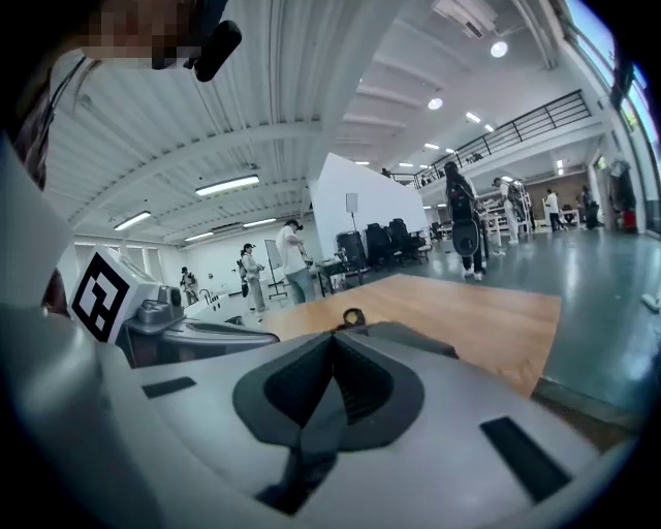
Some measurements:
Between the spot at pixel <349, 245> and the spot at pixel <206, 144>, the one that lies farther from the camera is the spot at pixel <349, 245>.
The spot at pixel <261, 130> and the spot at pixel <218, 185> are 1.29m apart.
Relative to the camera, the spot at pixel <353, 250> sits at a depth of 3.72m.
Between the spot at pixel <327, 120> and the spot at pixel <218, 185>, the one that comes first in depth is the spot at pixel <327, 120>.
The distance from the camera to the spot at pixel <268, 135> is 1.68m.
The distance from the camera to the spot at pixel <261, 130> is 1.64m.
